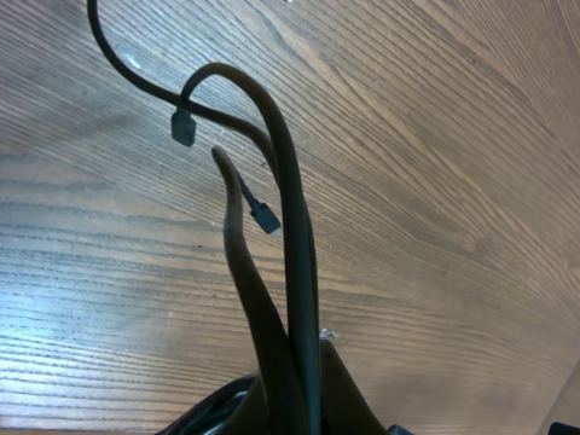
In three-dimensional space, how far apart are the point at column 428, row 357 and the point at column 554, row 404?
~51.6 centimeters
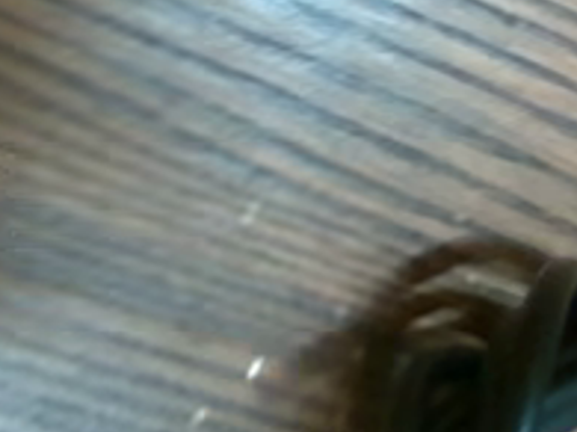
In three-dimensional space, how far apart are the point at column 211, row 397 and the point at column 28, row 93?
~5.0 centimeters
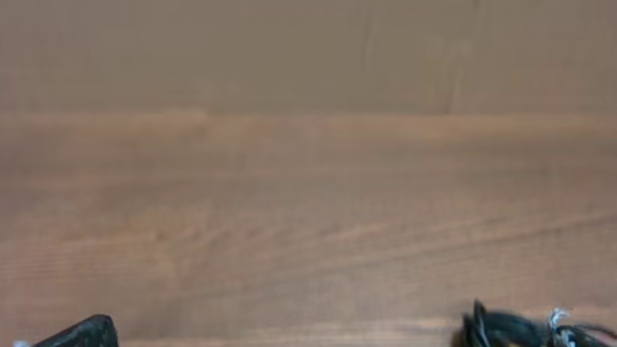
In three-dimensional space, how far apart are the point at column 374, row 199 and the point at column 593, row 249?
~24.4 centimeters
